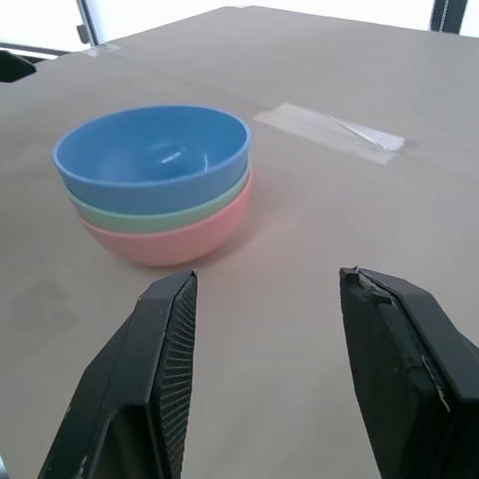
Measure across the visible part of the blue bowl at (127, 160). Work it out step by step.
Real span ≈ 12.4 cm
Edges: (54, 160), (247, 160)
Span in the image = 247 - 54 = 193 px
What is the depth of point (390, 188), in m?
0.354
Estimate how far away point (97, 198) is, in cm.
23.8
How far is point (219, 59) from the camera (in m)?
0.642
